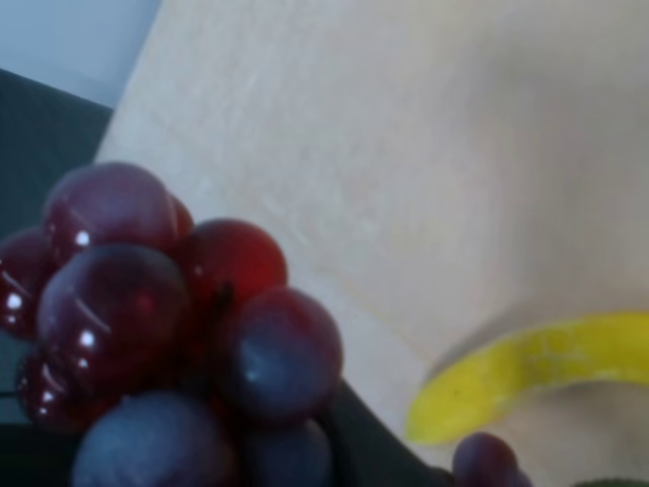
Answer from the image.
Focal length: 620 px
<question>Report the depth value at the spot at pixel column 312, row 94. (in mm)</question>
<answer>324 millimetres.</answer>
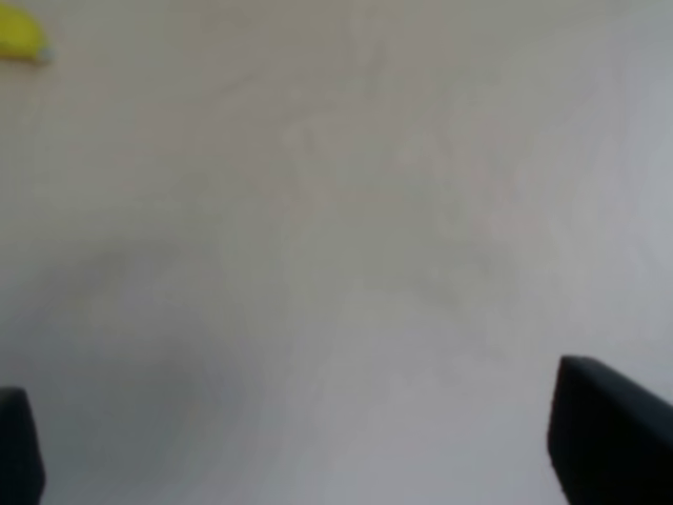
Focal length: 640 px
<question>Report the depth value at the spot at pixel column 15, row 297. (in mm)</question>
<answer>368 millimetres.</answer>
